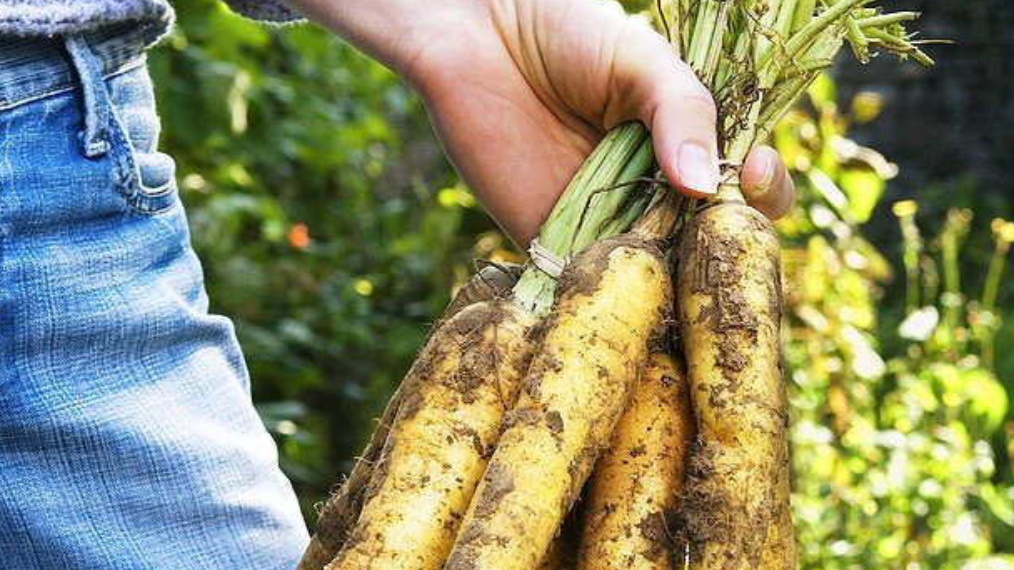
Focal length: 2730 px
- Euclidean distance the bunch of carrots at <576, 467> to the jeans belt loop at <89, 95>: 23.3 cm
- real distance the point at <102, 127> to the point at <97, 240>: 4.3 cm
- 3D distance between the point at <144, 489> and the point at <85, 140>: 13.4 cm
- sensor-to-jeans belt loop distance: 103.9 cm
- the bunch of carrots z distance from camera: 103.9 cm
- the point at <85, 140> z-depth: 103.7 cm
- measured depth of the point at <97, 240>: 104.4 cm
